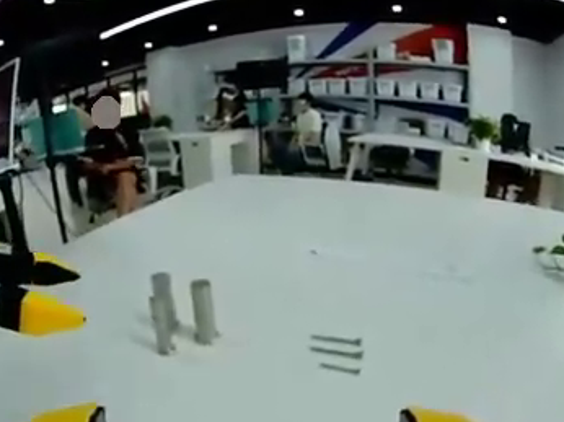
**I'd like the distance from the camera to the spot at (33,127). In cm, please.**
Approximately 159.3 centimetres

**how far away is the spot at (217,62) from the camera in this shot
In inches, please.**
Approximately 230.1 inches

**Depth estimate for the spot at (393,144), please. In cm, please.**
Approximately 318.0 centimetres

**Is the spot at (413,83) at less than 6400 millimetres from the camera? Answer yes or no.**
Yes

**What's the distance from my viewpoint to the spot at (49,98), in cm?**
Approximately 150.3 centimetres

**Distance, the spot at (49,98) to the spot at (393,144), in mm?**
Approximately 2843 millimetres

